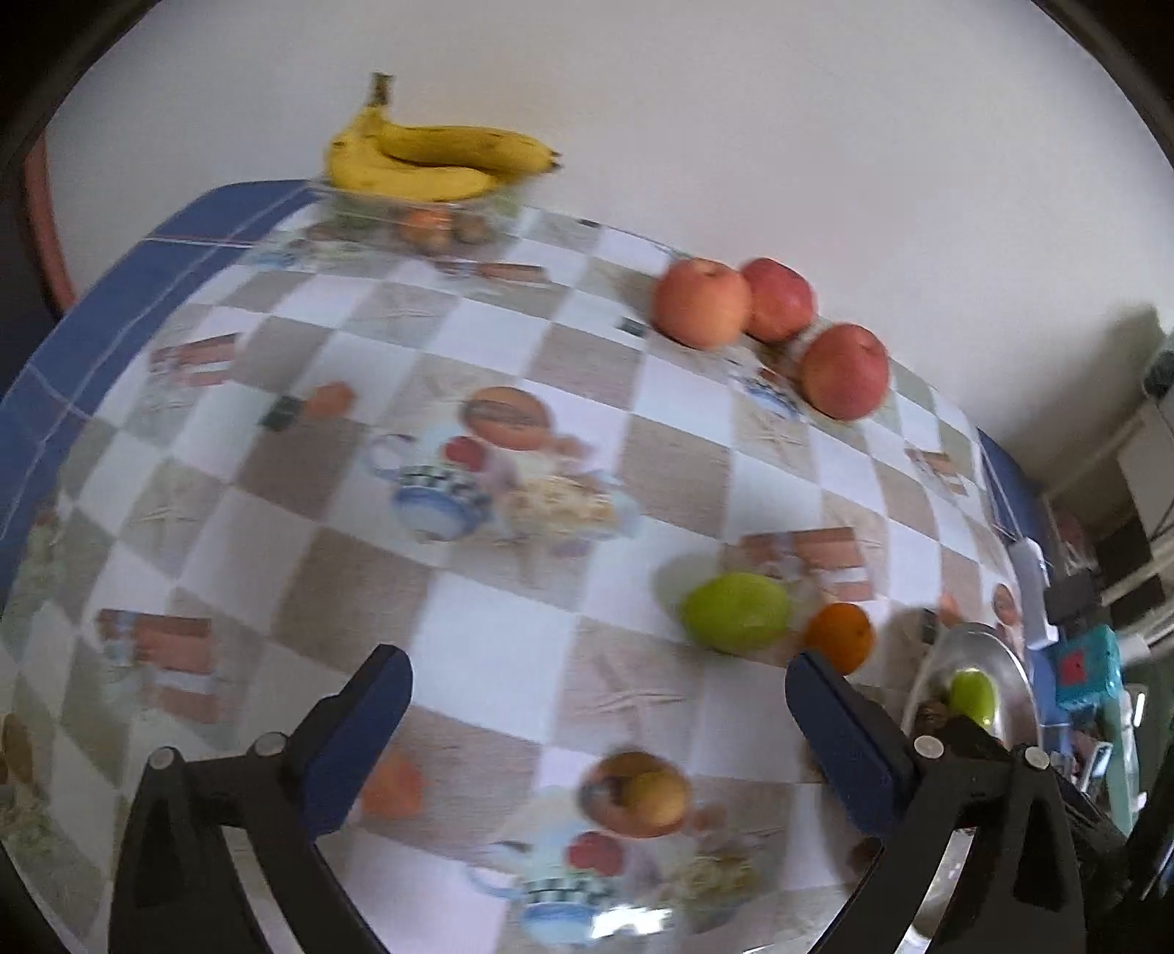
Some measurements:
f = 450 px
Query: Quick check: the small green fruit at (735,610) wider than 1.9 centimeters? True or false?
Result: True
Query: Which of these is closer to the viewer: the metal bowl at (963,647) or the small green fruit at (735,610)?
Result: small green fruit
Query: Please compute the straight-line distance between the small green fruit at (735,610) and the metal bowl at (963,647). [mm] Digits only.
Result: 207
